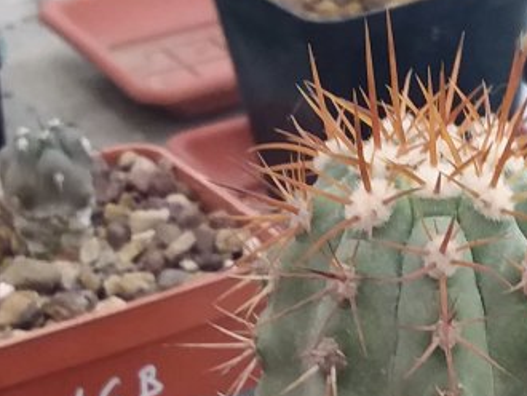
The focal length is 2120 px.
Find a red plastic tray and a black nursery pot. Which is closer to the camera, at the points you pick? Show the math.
Red plastic tray: pixel (152, 40), depth ~ 71.7 cm
Black nursery pot: pixel (342, 40), depth ~ 55.7 cm
Comparison: 55.7 < 71.7
Closer to the camera: black nursery pot
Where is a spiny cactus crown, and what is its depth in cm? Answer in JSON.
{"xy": [438, 344], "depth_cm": 32.9}
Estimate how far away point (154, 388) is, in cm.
47.0
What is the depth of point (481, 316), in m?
0.33
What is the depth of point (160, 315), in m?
0.46
